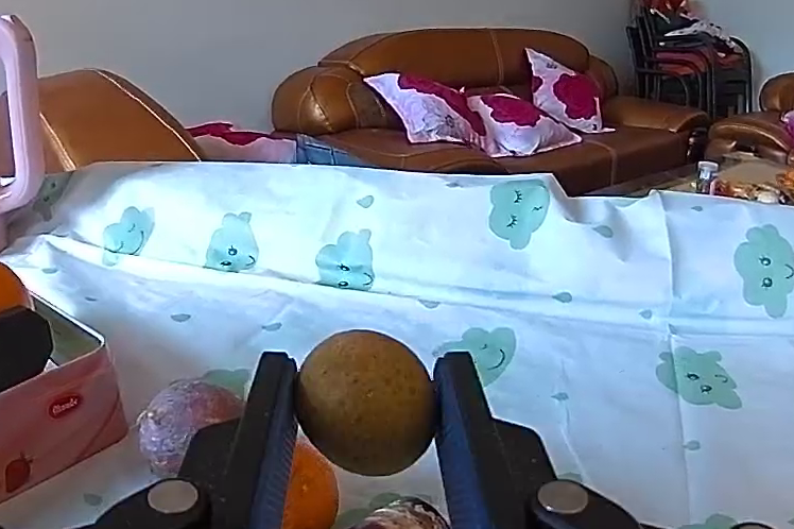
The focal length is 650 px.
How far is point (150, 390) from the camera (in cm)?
32.1
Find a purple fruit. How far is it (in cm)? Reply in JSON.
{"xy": [183, 408], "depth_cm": 23.5}
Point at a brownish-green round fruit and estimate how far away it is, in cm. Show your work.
Position in the image: (365, 393)
Endpoints: (366, 330), (366, 475)
Size in pixels = 475 - 330 = 145 px
True size ≈ 2.6 cm
Distance = focal length · true size / size in pixels = 650 · 2.6 / 145 = 11.7 cm
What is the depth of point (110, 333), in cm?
38.3
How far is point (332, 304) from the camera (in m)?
0.424
